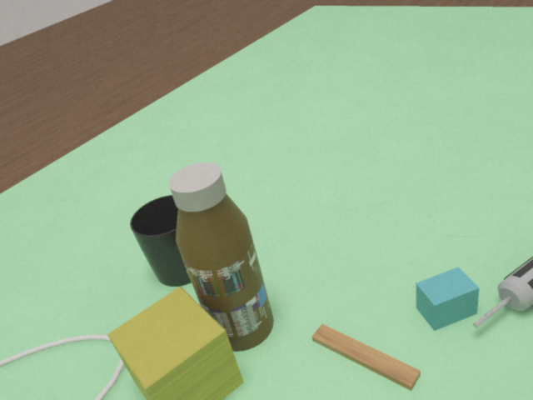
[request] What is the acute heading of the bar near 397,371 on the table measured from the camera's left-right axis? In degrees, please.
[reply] 39 degrees
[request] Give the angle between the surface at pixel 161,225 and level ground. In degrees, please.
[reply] 87 degrees
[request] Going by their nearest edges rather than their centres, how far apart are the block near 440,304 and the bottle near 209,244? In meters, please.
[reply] 0.097 meters
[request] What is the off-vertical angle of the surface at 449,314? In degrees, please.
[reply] 0 degrees
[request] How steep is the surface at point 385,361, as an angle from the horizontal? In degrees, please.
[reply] 0 degrees
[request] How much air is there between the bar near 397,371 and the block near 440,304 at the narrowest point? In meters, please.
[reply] 0.033 meters
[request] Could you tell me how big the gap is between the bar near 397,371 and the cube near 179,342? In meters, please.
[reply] 0.052 meters
